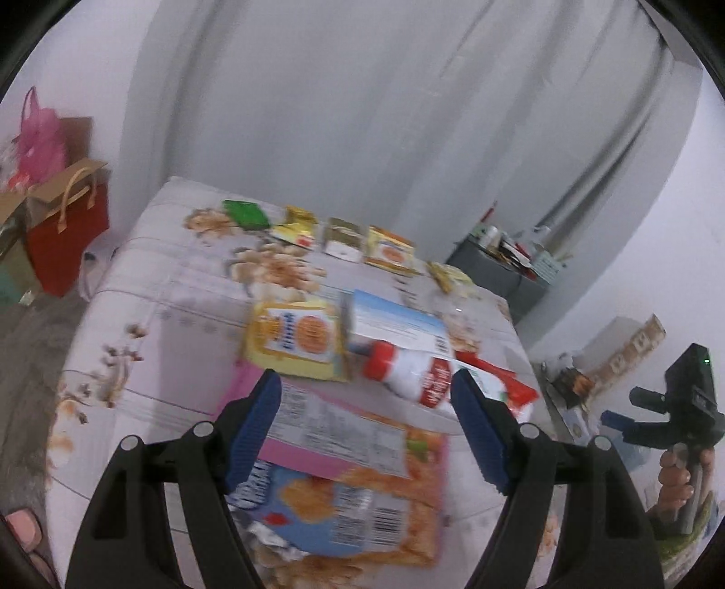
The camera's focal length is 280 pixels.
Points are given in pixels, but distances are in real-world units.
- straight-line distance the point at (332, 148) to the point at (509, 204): 0.866 meters
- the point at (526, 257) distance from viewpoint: 1.206 meters
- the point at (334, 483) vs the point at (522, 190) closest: The point at (334, 483)
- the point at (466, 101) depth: 0.728 meters
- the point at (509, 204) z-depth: 1.145 meters
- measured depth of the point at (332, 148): 0.844 meters
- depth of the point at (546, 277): 1.206 meters
